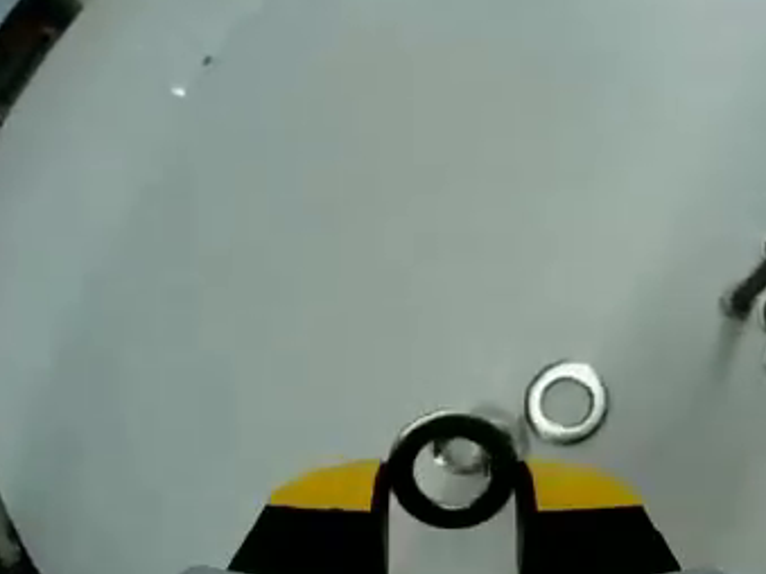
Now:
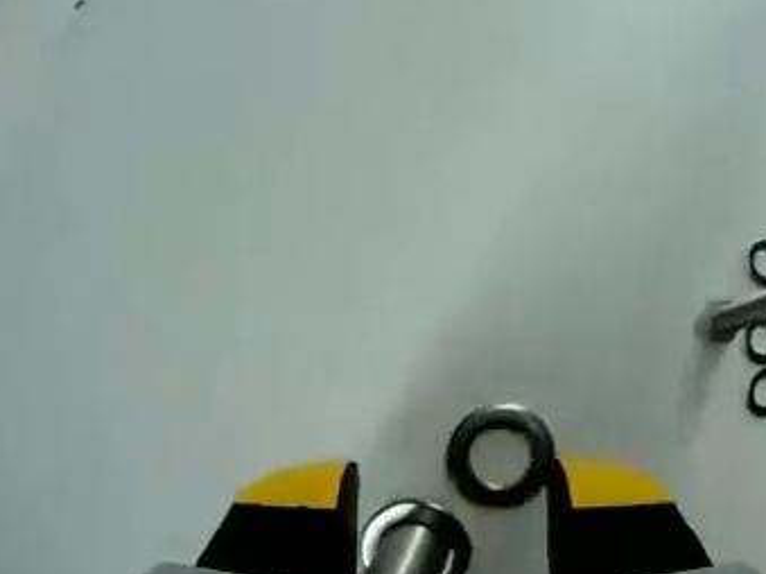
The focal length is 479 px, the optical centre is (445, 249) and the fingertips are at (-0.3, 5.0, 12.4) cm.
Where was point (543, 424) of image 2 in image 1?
[600, 380]
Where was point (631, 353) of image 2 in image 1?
[665, 329]
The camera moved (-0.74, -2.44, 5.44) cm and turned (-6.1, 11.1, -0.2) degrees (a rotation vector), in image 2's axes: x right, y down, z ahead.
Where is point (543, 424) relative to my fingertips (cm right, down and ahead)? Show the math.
Same point in image 1: (600, 380)
Lens distortion: small
Corrected for the turn = (600, 380) rotated by (6.1, -11.1, 0.2) degrees = (500, 323)
Shift in y = 323 − 424 = -101 px
Pixels from centre = 323 − 249 = 74 px
Depth = (focal length × move down − pixels from centre × move ahead) ÷ shift = (479 × (-2.44) − 74 × 5.44) ÷ (-101) = (-1168.76 − 402.56) ÷ (-101) = -1571.32 ÷ (-101) = 15.6 cm
Right of the camera ≈ 3.4 cm
Down from the camera ≈ 6.0 cm
Offset = (right, down, depth) − fingertips = (3.4, 6.0, 15.6) − (-0.3, 5.0, 12.4) = (3.7, 1.0, 3.2) cm
Between the fingers? no
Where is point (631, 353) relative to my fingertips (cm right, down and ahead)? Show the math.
Same point in image 1: (665, 329)
Lens distortion: large, but it has little effect on this depth
Corrected for the turn = (665, 329) rotated by (6.1, -11.1, 0.2) degrees = (559, 274)
Shift in y = 274 − 353 = -79 px
Pixels from centre = 274 − 249 = 25 px
Depth = (focal length × move down − pixels from centre × move ahead) ÷ shift = (479 × (-2.44) − 25 × 5.44) ÷ (-79) = (-1168.76 − 136) ÷ (-79) = -1304.76 ÷ (-79) = 16.5 cm
Right of the camera ≈ 6.9 cm
Down from the camera ≈ 3.9 cm
Offset = (right, down, depth) − fingertips = (6.9, 3.9, 16.5) − (-0.3, 5.0, 12.4) = (7.2, -1.1, 4.1) cm
Between the fingers? no
